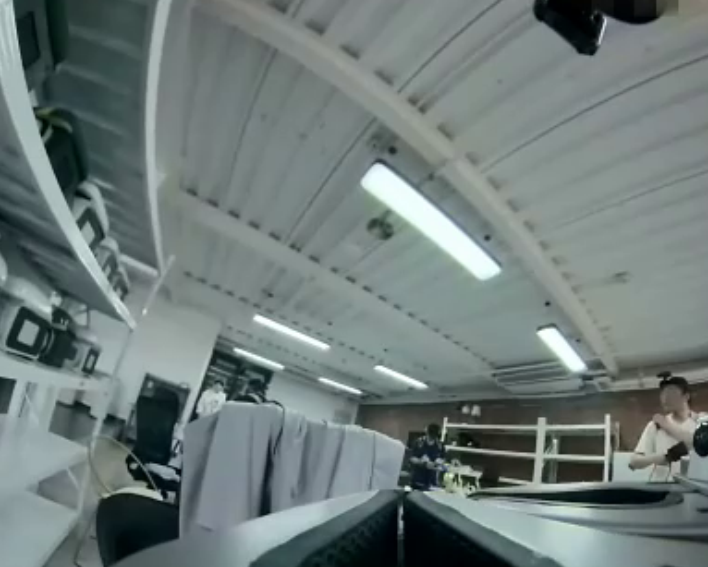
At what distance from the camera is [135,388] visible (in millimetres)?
3999

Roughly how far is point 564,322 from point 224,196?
385.0cm

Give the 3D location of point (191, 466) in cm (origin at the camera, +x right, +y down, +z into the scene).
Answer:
(-18.1, 18.1, 23.8)

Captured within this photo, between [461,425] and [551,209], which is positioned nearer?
[551,209]

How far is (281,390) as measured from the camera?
4607 millimetres

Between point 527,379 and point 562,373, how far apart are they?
548mm

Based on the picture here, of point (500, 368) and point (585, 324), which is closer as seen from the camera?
point (585, 324)

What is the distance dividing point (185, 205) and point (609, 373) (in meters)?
5.583

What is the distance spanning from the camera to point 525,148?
152.2 centimetres

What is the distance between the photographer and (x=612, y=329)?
8.019 feet

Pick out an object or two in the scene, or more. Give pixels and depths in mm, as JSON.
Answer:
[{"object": "garment", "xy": [285, 464], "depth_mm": 247}]

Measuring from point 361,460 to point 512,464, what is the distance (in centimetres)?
447.5

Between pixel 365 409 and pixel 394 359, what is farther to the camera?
pixel 365 409

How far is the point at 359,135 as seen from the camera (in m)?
1.852

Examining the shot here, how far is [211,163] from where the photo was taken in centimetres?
236.7

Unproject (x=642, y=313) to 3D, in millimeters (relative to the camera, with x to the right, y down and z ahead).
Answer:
(3022, 123, 2064)

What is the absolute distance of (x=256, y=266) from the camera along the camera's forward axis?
3.568 meters

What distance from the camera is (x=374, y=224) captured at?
1937mm
